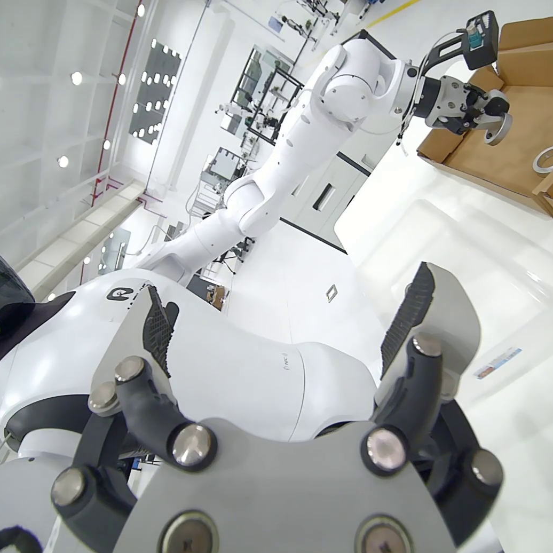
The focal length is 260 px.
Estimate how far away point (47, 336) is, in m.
0.33
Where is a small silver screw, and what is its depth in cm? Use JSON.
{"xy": [386, 452], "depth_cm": 5.3}
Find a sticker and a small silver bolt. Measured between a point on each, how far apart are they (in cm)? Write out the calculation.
Sticker: pixel (503, 358), depth ≈ 33.2 cm
Small silver bolt: pixel (130, 366), depth ≈ 7.7 cm
Difference in the image plane ≈ 35.2 cm
Depth difference = 33.2 - 7.7 = 25.5 cm
Total distance = √(difference in the image plane² + depth difference²) = √(35.2² + 25.5²) = 43.5 cm
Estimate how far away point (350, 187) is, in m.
1.04
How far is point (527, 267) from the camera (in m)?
0.35
